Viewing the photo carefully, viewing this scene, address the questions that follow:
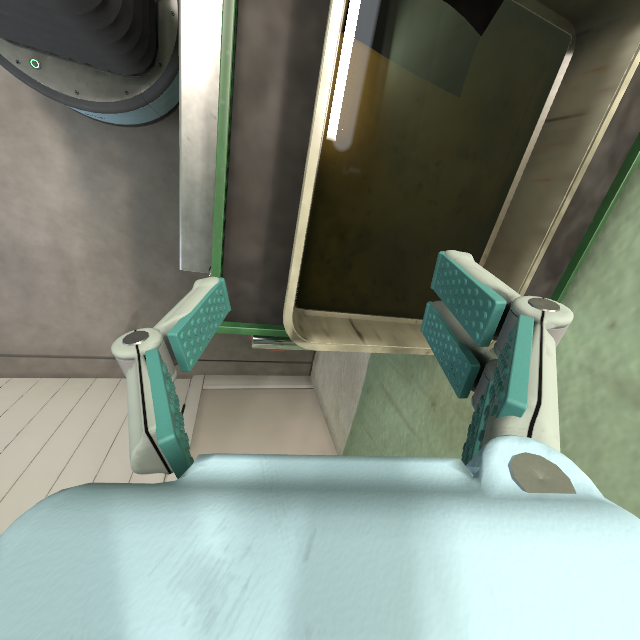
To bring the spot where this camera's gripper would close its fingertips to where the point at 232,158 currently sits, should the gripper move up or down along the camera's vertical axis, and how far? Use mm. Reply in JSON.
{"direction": "up", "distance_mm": 124}

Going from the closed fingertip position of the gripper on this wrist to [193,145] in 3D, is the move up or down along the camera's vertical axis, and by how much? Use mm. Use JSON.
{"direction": "up", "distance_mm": 145}

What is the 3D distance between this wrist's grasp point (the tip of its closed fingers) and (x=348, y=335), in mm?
151

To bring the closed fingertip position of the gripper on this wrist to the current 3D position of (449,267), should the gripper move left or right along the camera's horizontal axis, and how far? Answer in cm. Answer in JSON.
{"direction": "right", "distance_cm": 5.1}

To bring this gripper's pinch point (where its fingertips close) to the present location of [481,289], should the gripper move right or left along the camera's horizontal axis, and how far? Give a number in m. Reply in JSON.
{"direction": "right", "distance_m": 0.051}

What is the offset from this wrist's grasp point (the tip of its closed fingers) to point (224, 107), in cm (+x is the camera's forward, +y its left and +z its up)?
(7.2, 7.4, 14.9)

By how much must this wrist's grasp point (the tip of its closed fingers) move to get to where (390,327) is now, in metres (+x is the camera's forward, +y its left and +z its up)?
(0.183, -0.078, -0.017)

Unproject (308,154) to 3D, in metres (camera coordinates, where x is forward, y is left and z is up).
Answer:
(0.187, 0.008, 0.114)

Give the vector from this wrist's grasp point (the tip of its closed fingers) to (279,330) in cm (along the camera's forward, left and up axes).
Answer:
(16.0, 4.7, -2.0)

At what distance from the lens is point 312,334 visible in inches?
10.35

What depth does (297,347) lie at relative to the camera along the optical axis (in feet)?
1.28

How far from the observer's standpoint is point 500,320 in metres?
0.09

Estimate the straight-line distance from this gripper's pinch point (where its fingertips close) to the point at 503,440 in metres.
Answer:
0.10

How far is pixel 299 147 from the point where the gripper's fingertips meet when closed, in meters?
0.17

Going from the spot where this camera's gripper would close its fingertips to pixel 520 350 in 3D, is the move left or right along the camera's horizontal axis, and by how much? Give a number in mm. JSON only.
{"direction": "right", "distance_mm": 44}

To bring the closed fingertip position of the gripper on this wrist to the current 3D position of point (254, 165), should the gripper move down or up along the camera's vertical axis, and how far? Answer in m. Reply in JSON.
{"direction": "up", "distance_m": 0.122}

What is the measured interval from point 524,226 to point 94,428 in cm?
135.0

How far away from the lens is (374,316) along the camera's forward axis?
0.32 metres

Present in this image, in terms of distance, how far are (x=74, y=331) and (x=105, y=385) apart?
0.855 ft

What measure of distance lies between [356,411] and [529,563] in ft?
3.23
